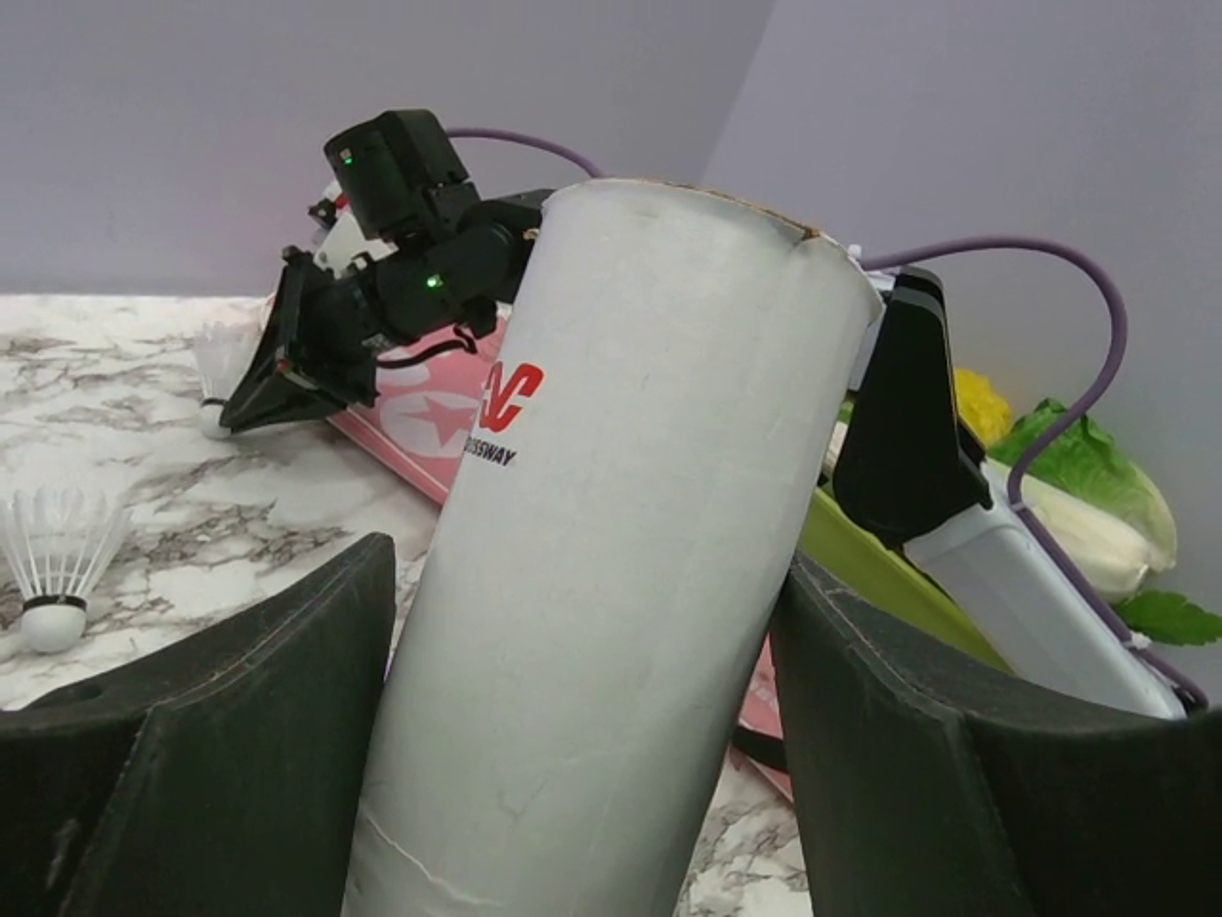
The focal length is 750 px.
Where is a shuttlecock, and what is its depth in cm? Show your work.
Pixel: (62, 535)
Endpoints: (64, 490), (64, 650)
Span in pixels = 650 - 490 = 160 px
Real span: about 8.5 cm
Distance from the camera = focal length * real span / span in pixels = 750 * 8.5 / 160 = 39.8 cm
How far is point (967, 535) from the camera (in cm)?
39.2
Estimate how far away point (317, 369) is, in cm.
48.6
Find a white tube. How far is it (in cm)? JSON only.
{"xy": [625, 507], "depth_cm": 10.7}
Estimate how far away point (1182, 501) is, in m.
0.677
